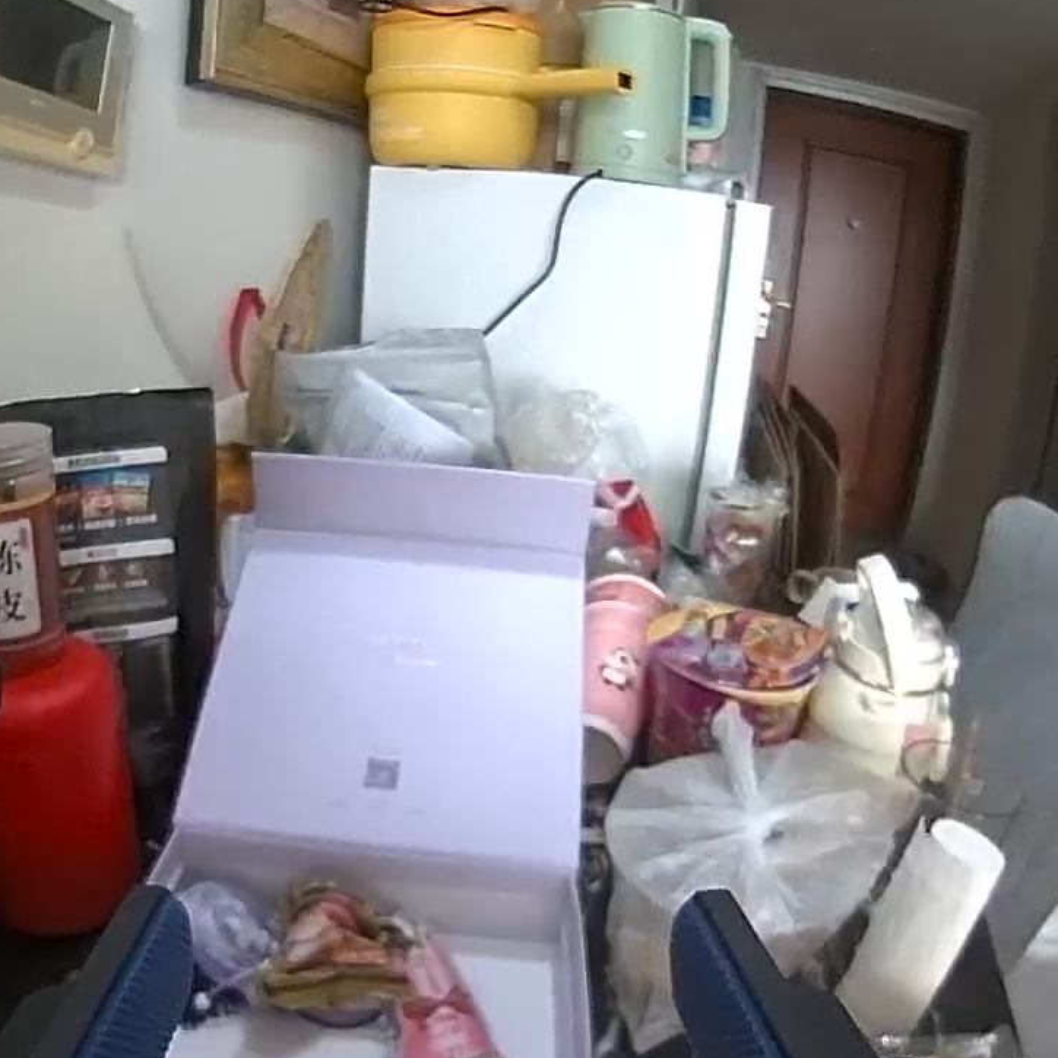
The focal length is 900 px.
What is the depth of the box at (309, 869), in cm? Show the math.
Physical size ≈ 23.0 cm
Edge pixels: (160, 858), (575, 891)
Apparent size = √((575 − 160)² + (891 − 858)²) = 416 px
Distance from the camera = focal length × physical size / apparent size = 900 × 23.0 / 416 = 49.8 cm
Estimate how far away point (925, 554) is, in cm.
349.1
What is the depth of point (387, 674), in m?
0.539
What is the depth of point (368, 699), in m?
0.528
